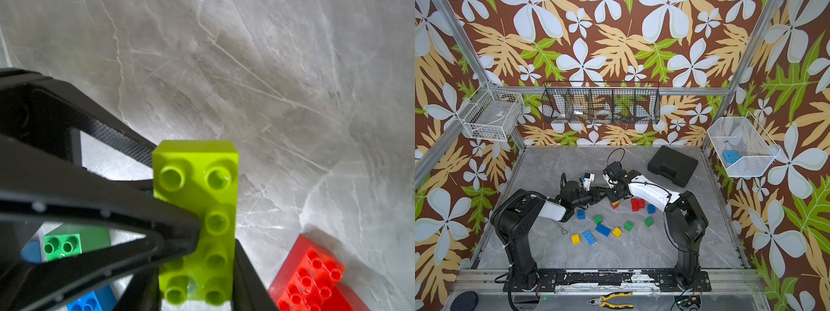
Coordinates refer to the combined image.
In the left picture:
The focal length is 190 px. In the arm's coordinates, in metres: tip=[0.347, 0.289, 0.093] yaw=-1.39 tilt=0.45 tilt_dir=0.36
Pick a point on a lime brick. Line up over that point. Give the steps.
Lime brick: pixel (219, 198)
Going straight down, the gripper lands at: (196, 250)
Gap right in the picture ≈ 0.011 m
Gap up in the picture ≈ 0.031 m
Picture right, in the arm's axes = (cos(yaw), sin(yaw)) = (cos(-1.39), sin(-1.39)) = (0.180, -0.984)
Picture up, in the arm's axes = (-sin(yaw), cos(yaw)) = (0.984, 0.180)
Move = gap right · picture right + gap up · picture up = 0.011 · (0.180, -0.984) + 0.031 · (0.984, 0.180) = (0.032, -0.005) m
Goal = tip + move = (0.347, 0.289) + (0.032, -0.005) = (0.379, 0.284) m
Length of the move = √(0.032² + (-0.005)²) = 0.032 m
Lined up before moving (within 0.02 m)? 0.032 ≥ 0.02, so no
